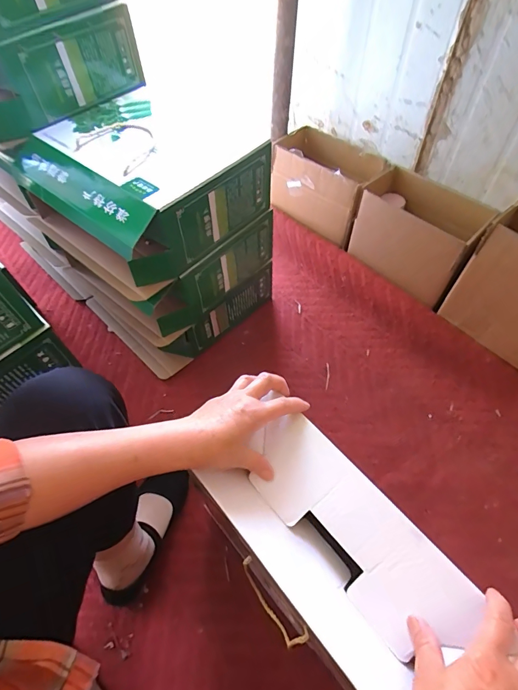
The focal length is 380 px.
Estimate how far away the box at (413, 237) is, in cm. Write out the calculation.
Edge pixels: (364, 189), (466, 258)
True span ≈ 29.5 cm
Span in the image = sqrt((466 - 364)^2 + (258 - 189)^2) = 123 px
Distance from the camera = focal length * true span / span in the image = 380 * 29.5 / 123 = 91.1 cm
